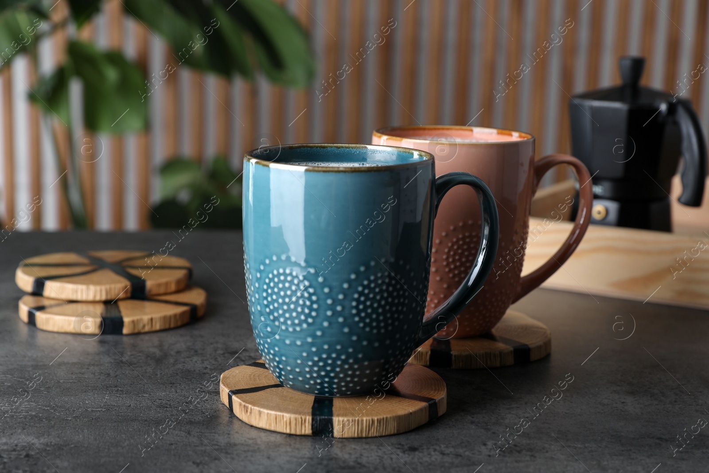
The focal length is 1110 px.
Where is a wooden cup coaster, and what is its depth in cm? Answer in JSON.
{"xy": [336, 411], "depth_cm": 50.8}
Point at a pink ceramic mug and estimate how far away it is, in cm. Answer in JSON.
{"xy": [514, 213], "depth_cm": 59.3}
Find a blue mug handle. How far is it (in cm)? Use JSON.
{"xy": [480, 259], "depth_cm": 54.0}
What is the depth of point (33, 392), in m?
0.547
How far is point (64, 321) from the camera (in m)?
0.640
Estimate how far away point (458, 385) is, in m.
0.568
